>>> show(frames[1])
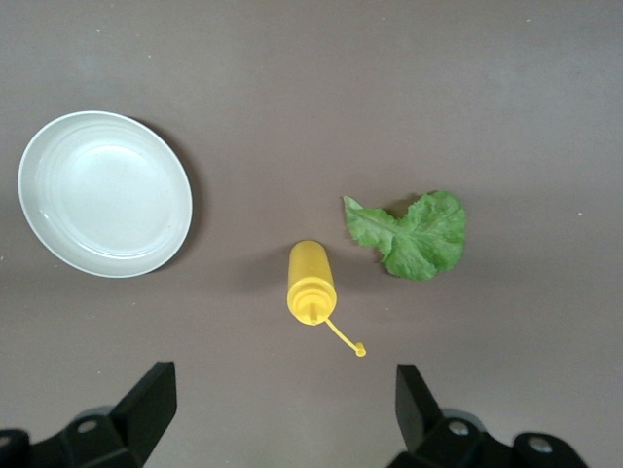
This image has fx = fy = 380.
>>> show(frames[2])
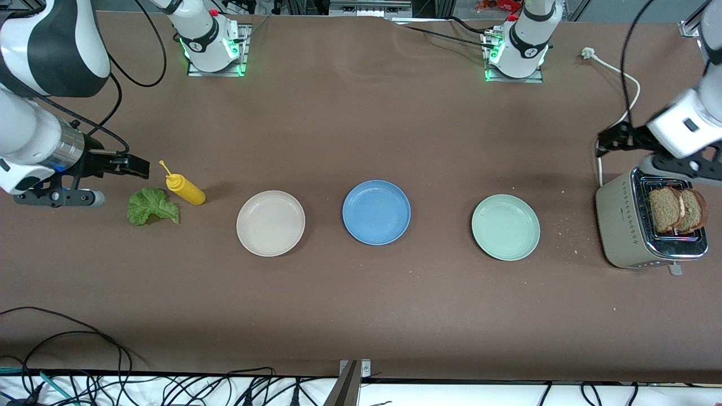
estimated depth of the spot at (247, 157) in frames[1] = 45.5 centimeters
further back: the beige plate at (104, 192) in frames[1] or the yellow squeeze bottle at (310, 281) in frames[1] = the beige plate
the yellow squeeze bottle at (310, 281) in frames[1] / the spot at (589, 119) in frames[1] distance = 40.0 centimeters
